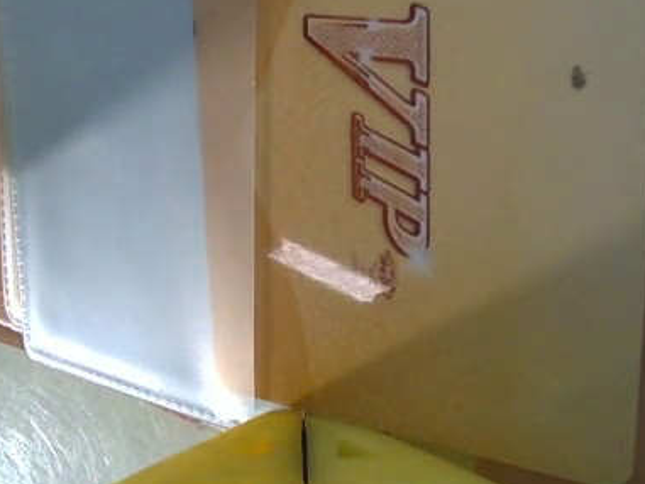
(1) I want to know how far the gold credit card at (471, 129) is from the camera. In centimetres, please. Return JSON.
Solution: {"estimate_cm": 7.6}
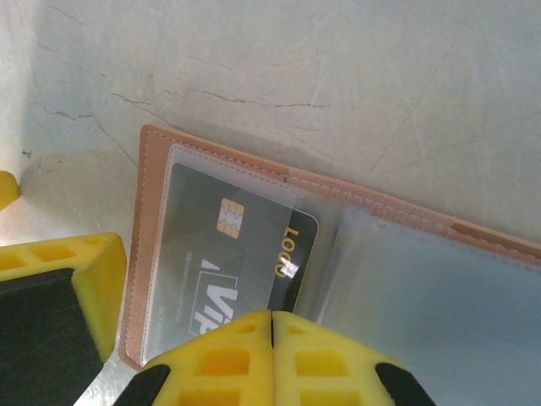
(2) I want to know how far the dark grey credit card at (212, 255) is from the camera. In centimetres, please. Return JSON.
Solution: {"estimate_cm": 10.9}
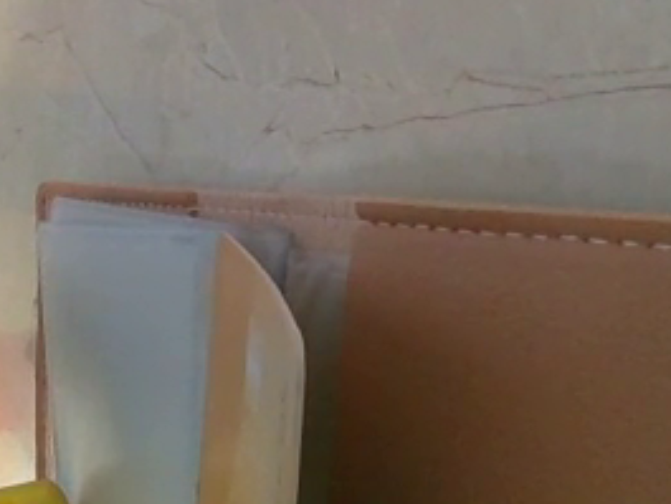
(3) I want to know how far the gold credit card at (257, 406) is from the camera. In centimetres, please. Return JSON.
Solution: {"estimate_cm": 11.9}
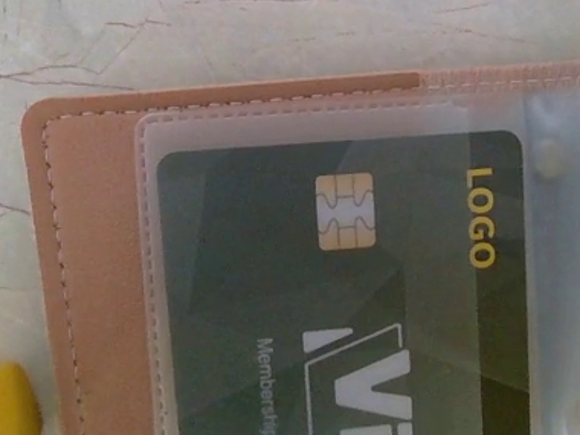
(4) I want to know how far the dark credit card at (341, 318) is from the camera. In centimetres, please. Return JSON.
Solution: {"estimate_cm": 9.2}
